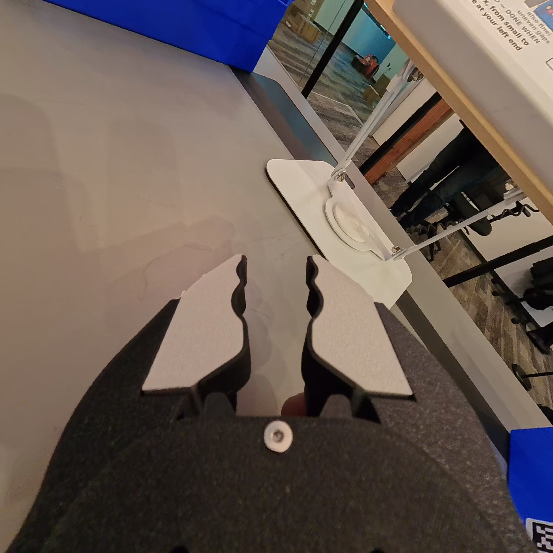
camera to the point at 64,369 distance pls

0.108 meters

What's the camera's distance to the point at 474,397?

0.284 meters

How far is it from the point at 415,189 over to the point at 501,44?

2.267 meters

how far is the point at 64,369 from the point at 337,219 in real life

0.276 meters

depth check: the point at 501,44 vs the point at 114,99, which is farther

The point at 114,99

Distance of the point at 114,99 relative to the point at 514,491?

0.522 meters

